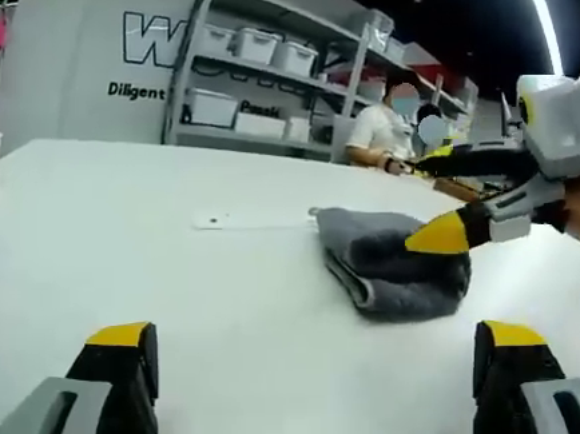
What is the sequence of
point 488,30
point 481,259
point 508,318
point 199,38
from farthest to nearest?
point 488,30 → point 199,38 → point 481,259 → point 508,318

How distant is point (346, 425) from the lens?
14.2 cm

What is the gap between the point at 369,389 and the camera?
173 millimetres

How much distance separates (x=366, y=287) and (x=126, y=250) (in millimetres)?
254

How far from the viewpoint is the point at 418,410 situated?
152 mm

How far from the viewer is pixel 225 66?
231.4 cm

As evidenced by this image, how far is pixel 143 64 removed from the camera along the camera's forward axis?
1.939 metres

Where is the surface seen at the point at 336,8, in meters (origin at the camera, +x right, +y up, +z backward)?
(0.490, 2.447, -2.645)

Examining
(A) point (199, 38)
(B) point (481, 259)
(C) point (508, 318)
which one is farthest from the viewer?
(A) point (199, 38)

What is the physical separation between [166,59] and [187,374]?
2.585 metres

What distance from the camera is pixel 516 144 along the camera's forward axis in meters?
0.204

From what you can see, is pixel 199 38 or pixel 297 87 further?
pixel 297 87

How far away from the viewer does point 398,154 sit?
5.163 ft

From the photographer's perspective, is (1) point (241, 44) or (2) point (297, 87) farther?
(2) point (297, 87)

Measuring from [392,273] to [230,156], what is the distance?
2.340 feet

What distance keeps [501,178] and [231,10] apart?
2.702 meters

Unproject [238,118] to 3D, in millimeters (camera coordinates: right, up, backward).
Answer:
(-433, 804, -2205)

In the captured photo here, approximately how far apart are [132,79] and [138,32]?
1.387 ft

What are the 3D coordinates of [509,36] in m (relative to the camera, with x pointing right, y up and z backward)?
(2.878, 2.392, -2.318)

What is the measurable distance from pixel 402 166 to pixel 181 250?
136.7cm

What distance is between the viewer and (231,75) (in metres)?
2.414

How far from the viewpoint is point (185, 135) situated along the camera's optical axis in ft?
7.784
